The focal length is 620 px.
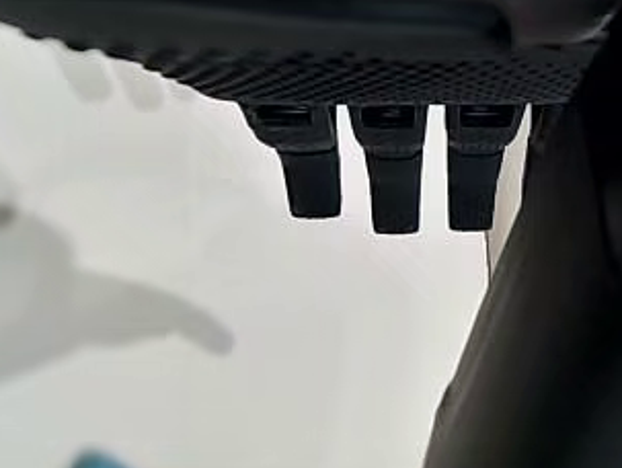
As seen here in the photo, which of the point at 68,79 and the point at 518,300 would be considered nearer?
the point at 518,300

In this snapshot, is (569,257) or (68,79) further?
(68,79)

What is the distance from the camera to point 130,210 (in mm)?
292

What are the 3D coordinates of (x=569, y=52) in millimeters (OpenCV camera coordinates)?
(32, -22, 71)

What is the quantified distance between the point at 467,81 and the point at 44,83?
0.22 meters

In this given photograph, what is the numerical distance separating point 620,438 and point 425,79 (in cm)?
5.1

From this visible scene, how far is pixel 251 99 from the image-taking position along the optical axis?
3.86 inches

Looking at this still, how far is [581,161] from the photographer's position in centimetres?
6.7

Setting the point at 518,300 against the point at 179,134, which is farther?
the point at 179,134

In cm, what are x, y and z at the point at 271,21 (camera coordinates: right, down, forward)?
(-0.4, -2.2, 6.5)

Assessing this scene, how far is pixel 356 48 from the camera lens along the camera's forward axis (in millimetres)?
72

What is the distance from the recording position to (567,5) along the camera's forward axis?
57 mm

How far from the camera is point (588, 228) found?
0.211 feet

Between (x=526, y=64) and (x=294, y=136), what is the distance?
0.219 ft

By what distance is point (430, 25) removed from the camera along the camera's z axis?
0.06 m

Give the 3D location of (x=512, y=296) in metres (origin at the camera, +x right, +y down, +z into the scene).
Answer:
(0.026, 0.008, 0.078)

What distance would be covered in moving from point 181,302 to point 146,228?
0.04m

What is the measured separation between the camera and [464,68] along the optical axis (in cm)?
7.7

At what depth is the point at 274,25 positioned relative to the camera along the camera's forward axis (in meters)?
0.07

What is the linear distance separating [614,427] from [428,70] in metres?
0.05

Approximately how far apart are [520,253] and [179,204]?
24.4 cm
